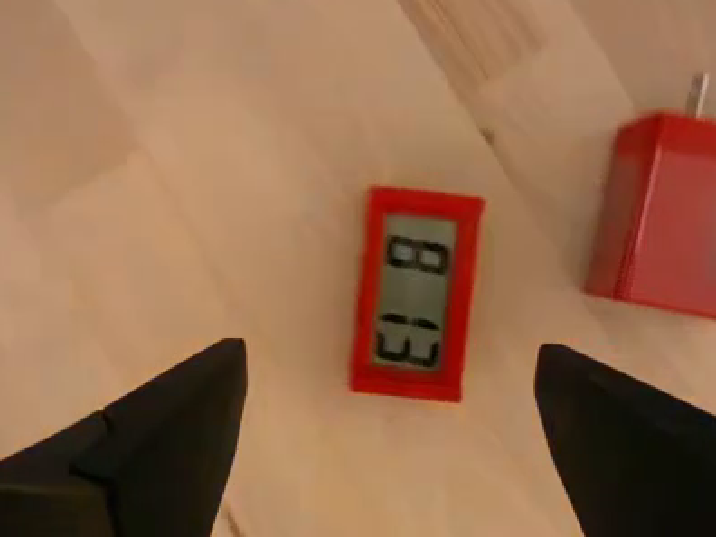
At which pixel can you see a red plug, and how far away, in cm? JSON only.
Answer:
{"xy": [700, 219], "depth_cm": 16.3}

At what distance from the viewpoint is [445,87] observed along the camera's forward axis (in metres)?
0.186

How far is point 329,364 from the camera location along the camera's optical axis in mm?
188

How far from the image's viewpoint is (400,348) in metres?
0.178

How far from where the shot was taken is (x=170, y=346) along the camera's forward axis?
18.6cm

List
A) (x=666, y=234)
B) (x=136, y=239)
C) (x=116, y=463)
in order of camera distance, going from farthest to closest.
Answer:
(x=136, y=239) → (x=666, y=234) → (x=116, y=463)

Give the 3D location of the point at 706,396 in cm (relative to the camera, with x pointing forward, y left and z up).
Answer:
(19.3, -11.3, -4.2)

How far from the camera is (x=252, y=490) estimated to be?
18.9cm

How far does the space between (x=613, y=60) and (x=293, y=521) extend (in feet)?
0.592

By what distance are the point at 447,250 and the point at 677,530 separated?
11.3cm

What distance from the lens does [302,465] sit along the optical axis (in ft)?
0.620

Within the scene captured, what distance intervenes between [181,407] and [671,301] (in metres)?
0.143

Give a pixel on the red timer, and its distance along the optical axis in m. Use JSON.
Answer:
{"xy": [418, 292], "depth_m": 0.177}

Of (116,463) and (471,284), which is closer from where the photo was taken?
(116,463)

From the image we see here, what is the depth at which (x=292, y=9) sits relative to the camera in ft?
0.602

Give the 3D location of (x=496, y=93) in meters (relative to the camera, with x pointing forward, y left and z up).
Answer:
(0.187, -0.044, 0.056)

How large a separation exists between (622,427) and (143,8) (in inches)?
7.04

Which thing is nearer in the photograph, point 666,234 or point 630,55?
point 666,234

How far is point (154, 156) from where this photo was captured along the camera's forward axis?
184mm
